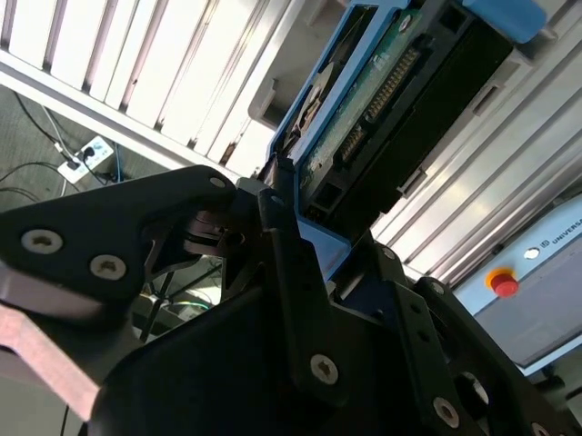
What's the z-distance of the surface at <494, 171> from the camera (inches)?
16.5
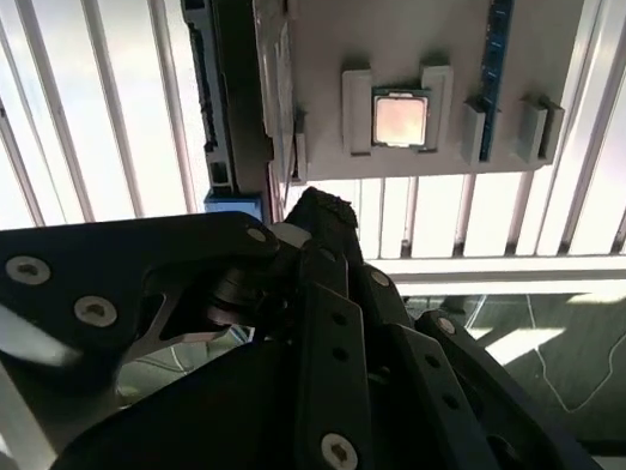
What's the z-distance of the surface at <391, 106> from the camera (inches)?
11.6
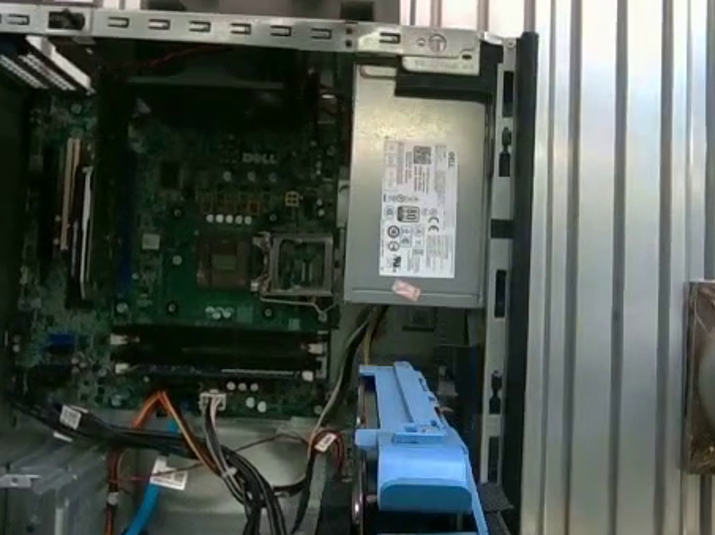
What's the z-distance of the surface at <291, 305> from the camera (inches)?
19.3
